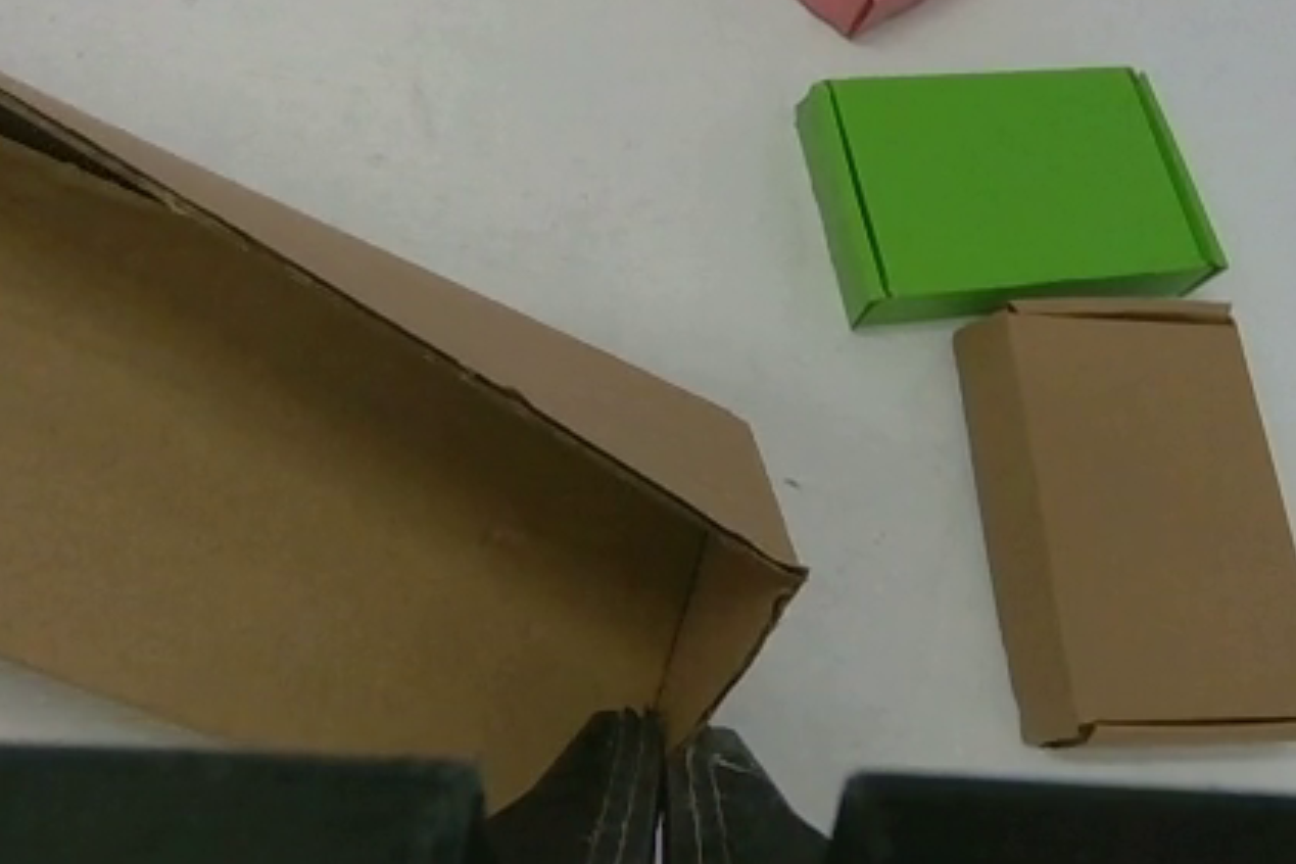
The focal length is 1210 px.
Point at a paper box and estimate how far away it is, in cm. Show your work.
Position in the image: (966, 191)
Edge pixels: (818, 206), (1184, 168)
Size in pixels = sqrt((1184 - 818)**2 + (206 - 168)**2) = 368 px
Actual size ~ 12.7 cm
Distance = focal length * actual size / size in pixels = 1210 * 12.7 / 368 = 41.8 cm
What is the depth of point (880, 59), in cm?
43.1
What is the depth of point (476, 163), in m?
0.381
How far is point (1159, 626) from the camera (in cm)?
32.9
